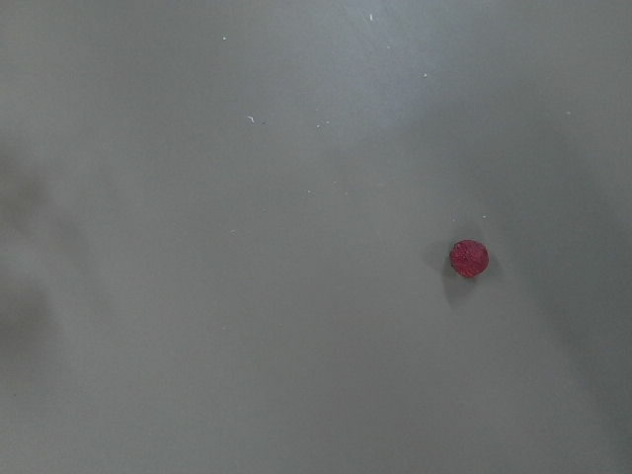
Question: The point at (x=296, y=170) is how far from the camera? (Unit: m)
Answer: about 0.408m

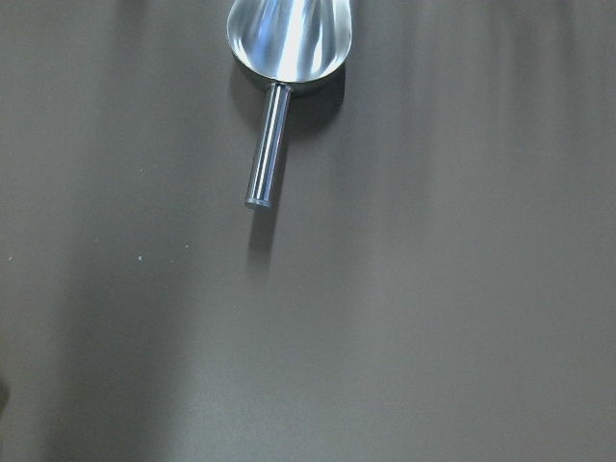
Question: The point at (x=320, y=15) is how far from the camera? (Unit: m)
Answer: about 0.357m

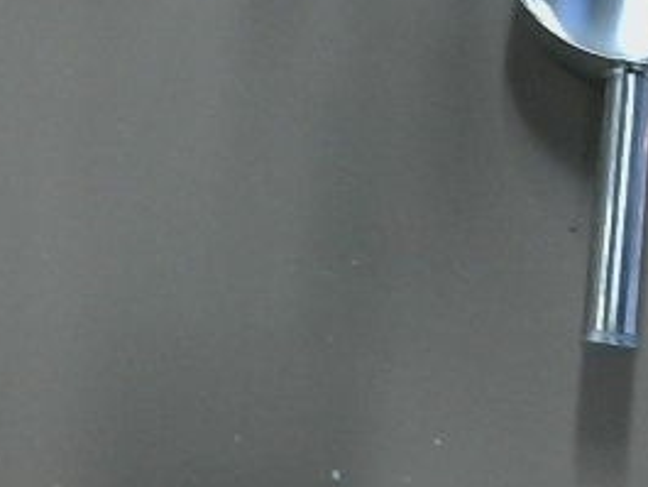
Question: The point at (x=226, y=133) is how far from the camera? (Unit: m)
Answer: about 0.426m

